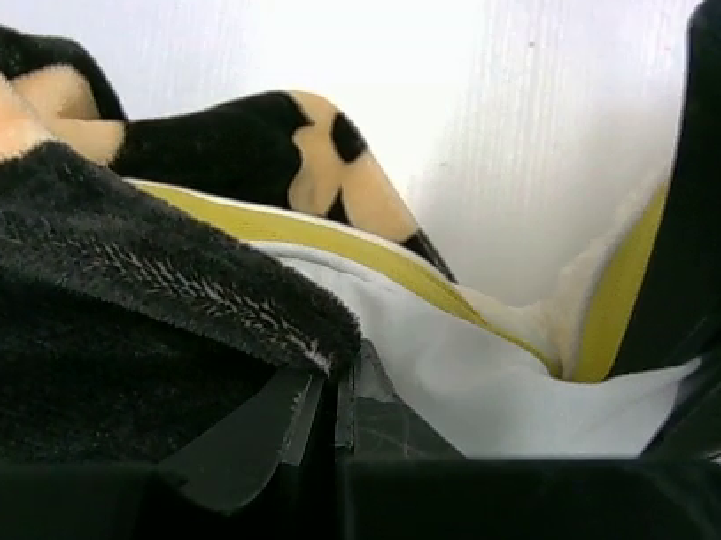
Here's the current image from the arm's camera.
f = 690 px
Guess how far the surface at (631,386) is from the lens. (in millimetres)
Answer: 148 mm.
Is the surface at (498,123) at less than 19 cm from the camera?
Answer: No.
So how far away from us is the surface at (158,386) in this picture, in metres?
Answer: 0.144 m.
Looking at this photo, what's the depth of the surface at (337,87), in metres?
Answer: 0.370 m.
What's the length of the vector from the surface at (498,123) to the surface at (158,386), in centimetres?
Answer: 27.0 cm.
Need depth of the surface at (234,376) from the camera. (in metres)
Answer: 0.145 m.
